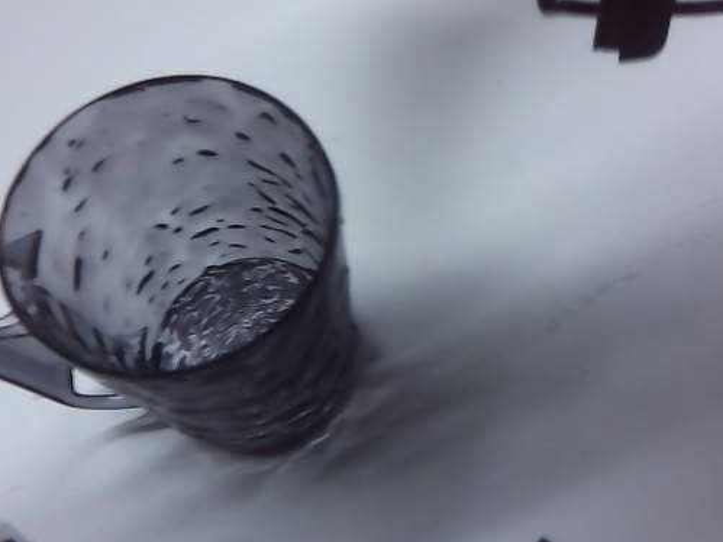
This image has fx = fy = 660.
From where this photo was taken, how far away is pixel x=403, y=380? (Unit: inches)
Answer: 8.8 inches
Quick check: how far is pixel x=99, y=268 from pixel x=231, y=93? (Unit: inches)
Answer: 2.6 inches
Using depth, how far is the cup at x=178, y=257 from pixel x=173, y=261? (Unit: inches)
Answer: 0.1 inches
depth of pixel x=517, y=331
(Unit: inches)
Answer: 9.1 inches
Which is nearer to the camera, would you say: pixel x=99, y=268 or pixel x=173, y=261?
Answer: pixel x=99, y=268
Camera-to-cup at x=178, y=257 range? (Unit: inches)
Answer: 8.8 inches
I'd like the distance from the camera to pixel x=120, y=319. (Unit: inches)
Answer: 8.0 inches
